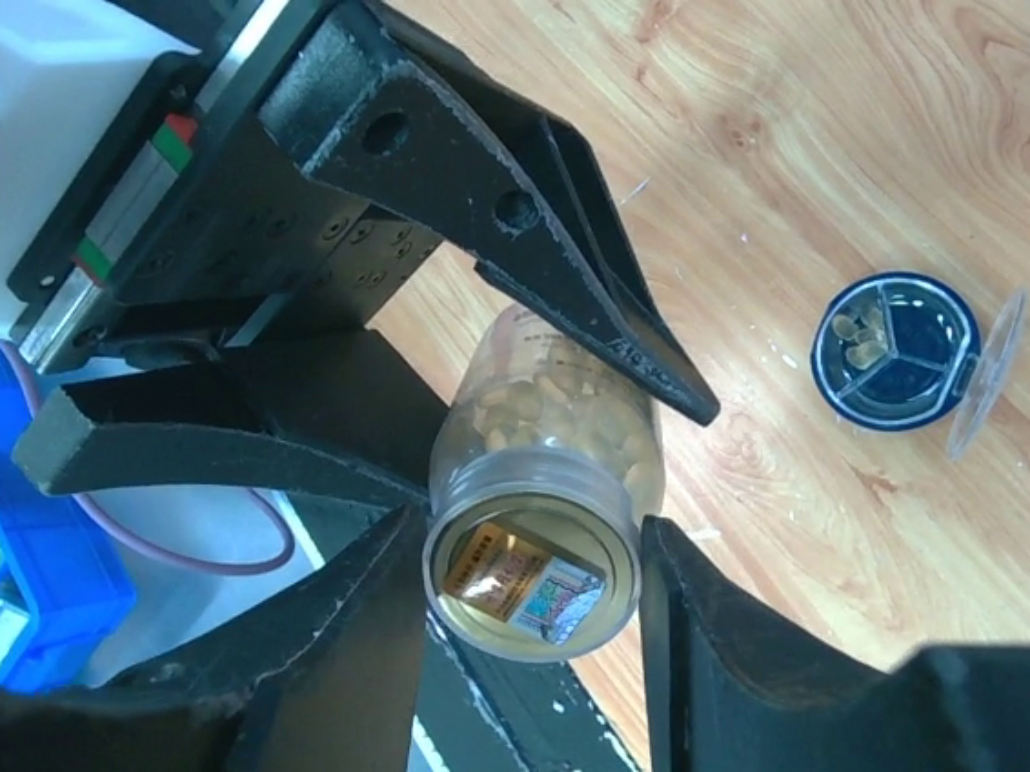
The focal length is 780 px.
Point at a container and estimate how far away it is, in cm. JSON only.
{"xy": [903, 363], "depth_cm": 36.3}
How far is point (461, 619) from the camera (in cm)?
14.4
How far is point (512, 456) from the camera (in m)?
0.141
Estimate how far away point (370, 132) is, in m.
0.112
